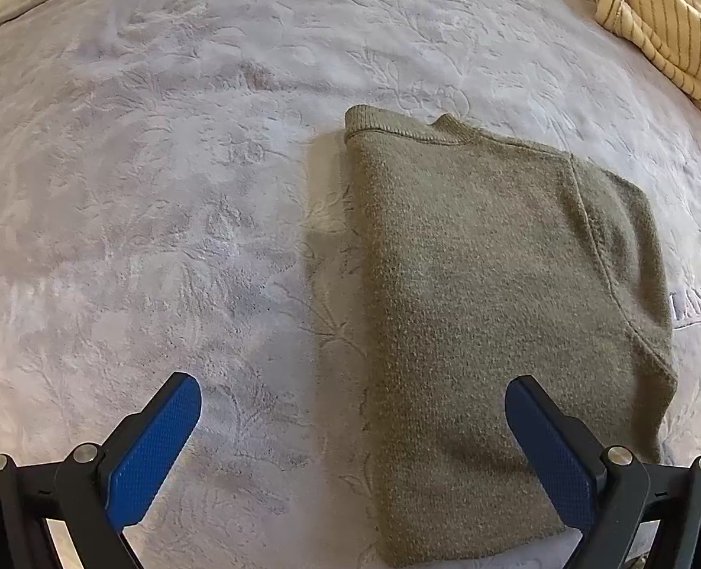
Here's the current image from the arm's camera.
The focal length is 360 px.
Input: Which object, point 201,21 or point 362,396, has more distance to the camera?
Output: point 201,21
Input: Give me the depth of point 368,114. Roughly is fine.
Output: 10 inches
Input: Point 44,289 or point 181,63: which one is farther away from the camera?
Output: point 181,63
